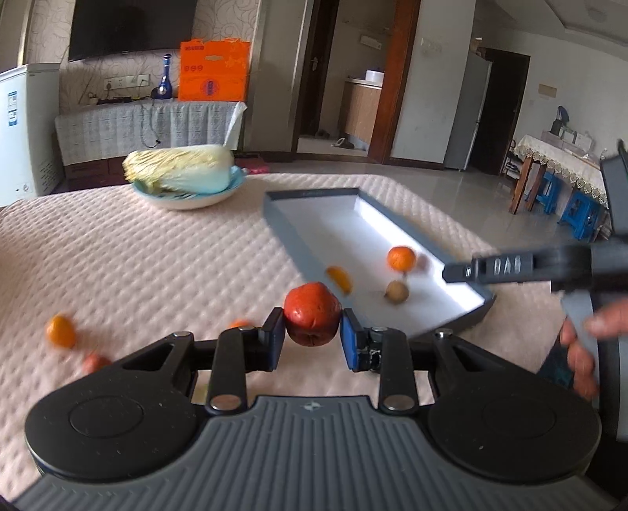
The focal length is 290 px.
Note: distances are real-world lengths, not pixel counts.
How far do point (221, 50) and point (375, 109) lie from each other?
6.540ft

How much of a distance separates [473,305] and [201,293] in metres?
0.310

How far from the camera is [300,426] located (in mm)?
52

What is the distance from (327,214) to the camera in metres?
0.475

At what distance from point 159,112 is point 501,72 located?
448.8cm

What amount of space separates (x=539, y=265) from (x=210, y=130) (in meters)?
1.775

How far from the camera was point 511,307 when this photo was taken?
325 millimetres

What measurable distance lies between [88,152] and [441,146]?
10.664ft

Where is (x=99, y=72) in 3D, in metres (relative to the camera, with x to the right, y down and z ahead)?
(-1.480, -1.200, 1.347)

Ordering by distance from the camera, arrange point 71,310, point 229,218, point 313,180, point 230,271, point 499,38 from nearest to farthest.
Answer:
point 71,310 → point 230,271 → point 229,218 → point 313,180 → point 499,38

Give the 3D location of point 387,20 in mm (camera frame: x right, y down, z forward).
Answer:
(978, -2966, 2911)

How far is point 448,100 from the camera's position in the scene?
2583 millimetres

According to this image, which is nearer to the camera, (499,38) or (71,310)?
(71,310)

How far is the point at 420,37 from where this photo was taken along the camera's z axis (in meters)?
2.071

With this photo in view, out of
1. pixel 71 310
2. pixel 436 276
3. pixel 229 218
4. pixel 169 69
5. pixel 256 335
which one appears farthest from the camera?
pixel 169 69

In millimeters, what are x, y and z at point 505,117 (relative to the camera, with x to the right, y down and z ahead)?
(2787, -1869, 3274)

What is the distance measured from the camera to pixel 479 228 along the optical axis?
1.889 m

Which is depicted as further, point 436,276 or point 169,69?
point 169,69

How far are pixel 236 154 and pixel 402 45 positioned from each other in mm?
1794

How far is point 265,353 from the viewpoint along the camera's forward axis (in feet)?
0.332

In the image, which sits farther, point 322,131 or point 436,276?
point 322,131

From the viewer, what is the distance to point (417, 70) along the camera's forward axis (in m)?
2.275

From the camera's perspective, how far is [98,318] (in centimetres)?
22.5
